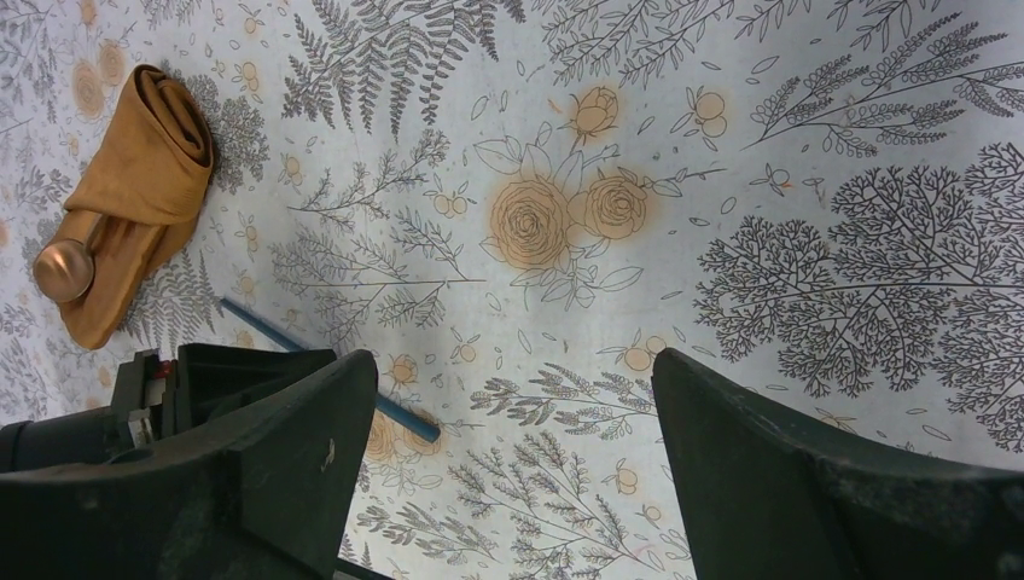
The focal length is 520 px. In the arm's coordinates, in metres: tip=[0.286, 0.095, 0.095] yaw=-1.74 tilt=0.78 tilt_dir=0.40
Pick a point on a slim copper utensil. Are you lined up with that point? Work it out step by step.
Slim copper utensil: at (65, 266)
Where the gripper would land if lowered vertically: (615, 293)
Gap right in the image ≈ -0.441 m
Gap up in the image ≈ -0.021 m (as if seen from straight overhead; perspective puts the point's pixel above the landing spot)
Image right, in the arm's axes = (cos(yaw), sin(yaw)) = (cos(-1.74), sin(-1.74)) = (-0.168, -0.986)
Image up, in the arm's axes = (-sin(yaw), cos(yaw)) = (0.986, -0.168)
Move = gap right · image right + gap up · image up = -0.441 · (-0.168, -0.986) + (-0.021) · (0.986, -0.168) = (0.053, 0.438) m
Goal = tip + move = (0.286, 0.095) + (0.053, 0.438) = (0.339, 0.533) m
Length of the move = √(0.053² + 0.438²) = 0.441 m
Lined up (within 0.02 m)? 0.441 ≥ 0.02, so no
